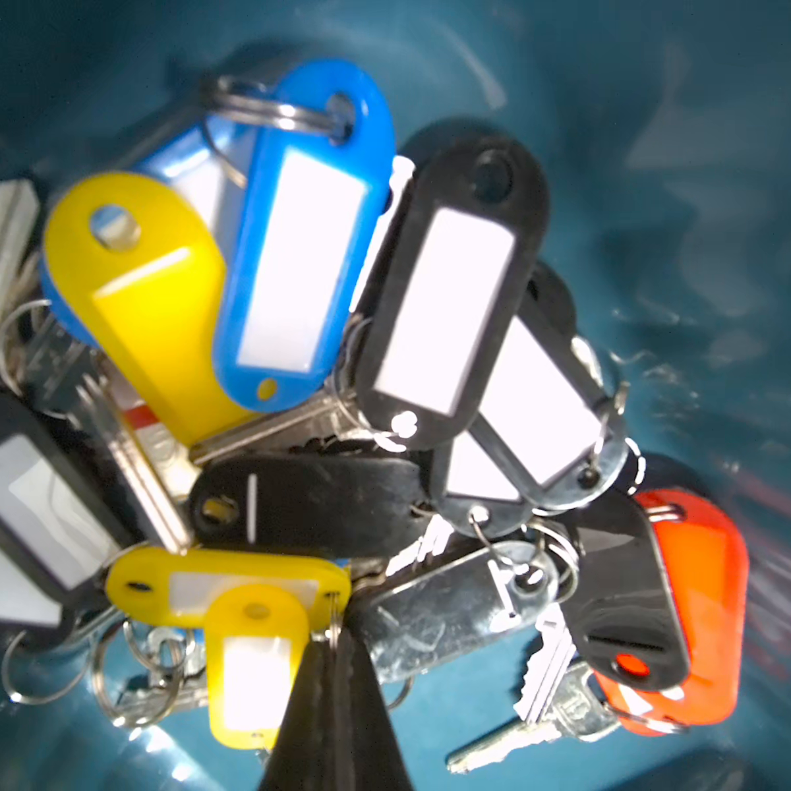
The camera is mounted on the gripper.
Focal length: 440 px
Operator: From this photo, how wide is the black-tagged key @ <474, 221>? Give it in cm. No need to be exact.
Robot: 2 centimeters
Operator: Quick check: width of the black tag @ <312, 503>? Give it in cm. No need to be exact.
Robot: 2 centimeters
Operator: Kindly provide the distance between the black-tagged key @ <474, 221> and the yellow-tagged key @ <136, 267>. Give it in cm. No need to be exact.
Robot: 5 centimeters
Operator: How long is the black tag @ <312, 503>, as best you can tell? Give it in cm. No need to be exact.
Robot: 4 centimeters
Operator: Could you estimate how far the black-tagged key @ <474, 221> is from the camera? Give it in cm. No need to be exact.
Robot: 7 centimeters
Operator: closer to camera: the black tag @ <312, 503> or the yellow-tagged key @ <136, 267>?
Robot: the yellow-tagged key
